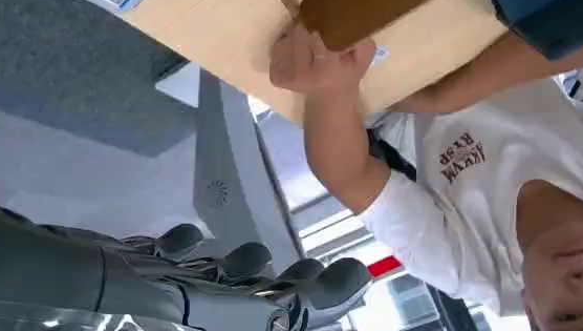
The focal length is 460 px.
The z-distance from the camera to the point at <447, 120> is 88.8cm.
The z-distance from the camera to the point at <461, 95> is 68.2cm.
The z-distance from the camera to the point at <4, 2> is 116.6cm.
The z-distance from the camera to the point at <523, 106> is 78.6cm.
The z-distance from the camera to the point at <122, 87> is 168.0cm.
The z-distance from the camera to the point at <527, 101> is 78.2cm.
